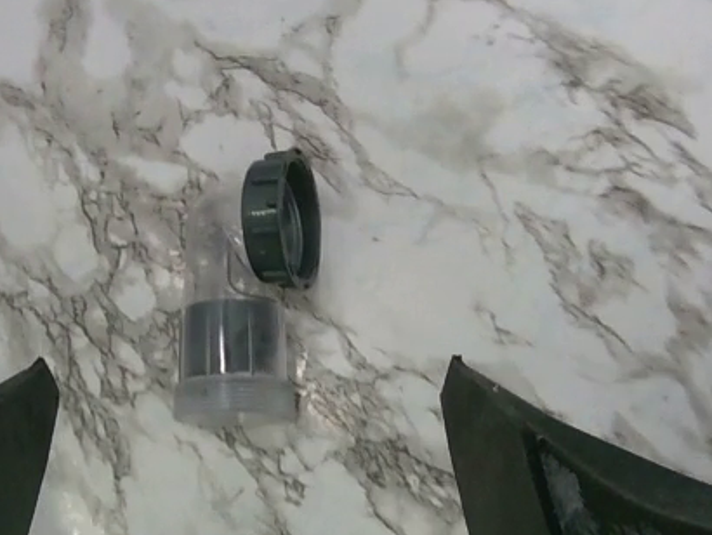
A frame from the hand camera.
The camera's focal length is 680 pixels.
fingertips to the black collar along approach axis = 0.147 metres
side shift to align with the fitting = 0.013 metres to the left
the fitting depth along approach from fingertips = 0.101 metres
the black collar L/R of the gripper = right
